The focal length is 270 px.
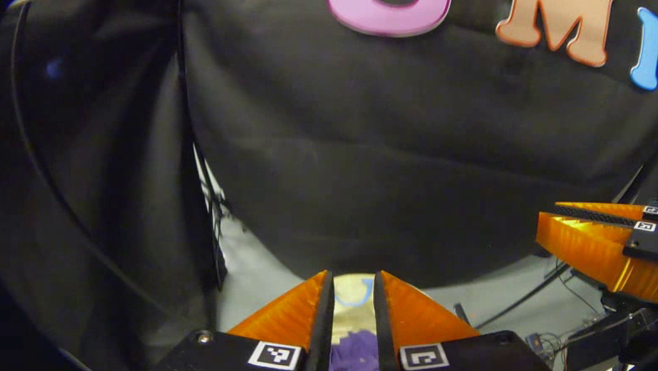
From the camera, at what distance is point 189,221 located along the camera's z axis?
661 millimetres

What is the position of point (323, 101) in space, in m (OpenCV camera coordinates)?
(-0.013, -0.199, 0.540)

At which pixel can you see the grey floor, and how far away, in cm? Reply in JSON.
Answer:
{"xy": [258, 272], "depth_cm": 80.5}

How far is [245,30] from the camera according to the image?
47.9 cm

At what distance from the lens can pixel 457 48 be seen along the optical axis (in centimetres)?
41.5

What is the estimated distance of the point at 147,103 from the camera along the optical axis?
0.49 metres

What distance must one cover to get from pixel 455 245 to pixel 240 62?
0.81 meters

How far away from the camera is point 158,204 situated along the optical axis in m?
0.56

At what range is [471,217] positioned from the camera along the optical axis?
645 millimetres

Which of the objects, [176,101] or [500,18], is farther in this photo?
[176,101]

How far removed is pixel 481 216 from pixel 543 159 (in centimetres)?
24.1

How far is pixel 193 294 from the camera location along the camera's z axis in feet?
2.25

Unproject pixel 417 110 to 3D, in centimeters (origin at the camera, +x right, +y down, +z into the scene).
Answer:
(18.3, -17.6, 51.3)

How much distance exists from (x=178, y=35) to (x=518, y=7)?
2.473ft

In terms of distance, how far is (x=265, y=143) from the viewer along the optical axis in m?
0.60

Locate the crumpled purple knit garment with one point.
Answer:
[352,358]

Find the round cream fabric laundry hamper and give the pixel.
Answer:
(352, 290)

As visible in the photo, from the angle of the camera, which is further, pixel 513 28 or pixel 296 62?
pixel 296 62

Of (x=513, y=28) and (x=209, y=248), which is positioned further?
(x=209, y=248)

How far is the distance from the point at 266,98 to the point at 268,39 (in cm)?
15.1
